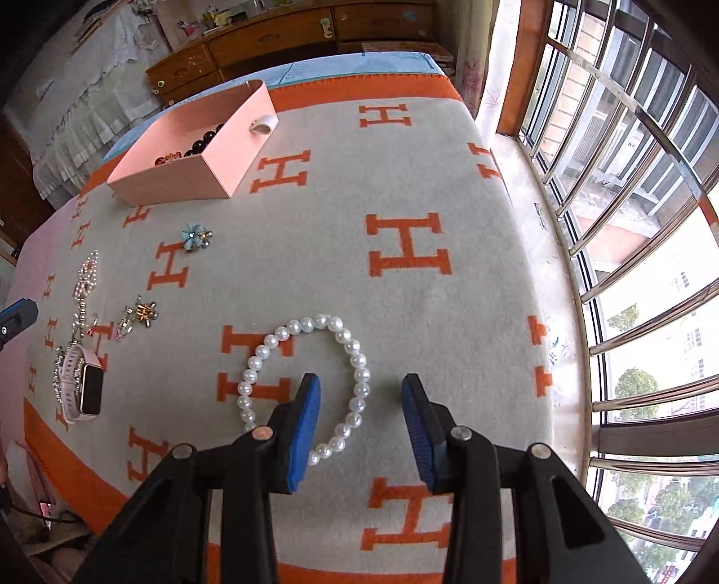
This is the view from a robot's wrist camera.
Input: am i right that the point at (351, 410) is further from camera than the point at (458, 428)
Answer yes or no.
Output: yes
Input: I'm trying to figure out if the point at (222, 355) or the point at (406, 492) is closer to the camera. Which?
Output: The point at (406, 492) is nearer.
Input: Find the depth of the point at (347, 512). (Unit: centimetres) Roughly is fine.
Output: Around 11 cm.
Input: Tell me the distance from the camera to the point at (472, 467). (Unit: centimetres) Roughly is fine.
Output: Its depth is about 6 cm.
